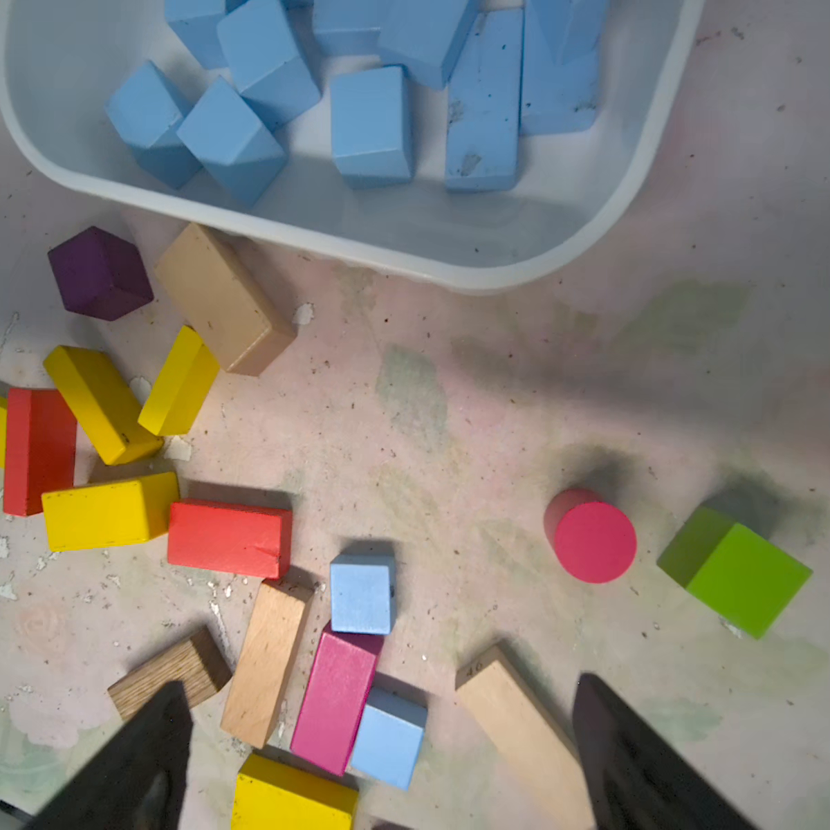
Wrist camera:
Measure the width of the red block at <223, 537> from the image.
Approx. 3.1 centimeters.
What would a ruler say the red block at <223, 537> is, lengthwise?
Approx. 6.2 centimeters.
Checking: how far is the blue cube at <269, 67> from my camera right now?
Approx. 19.4 centimeters.
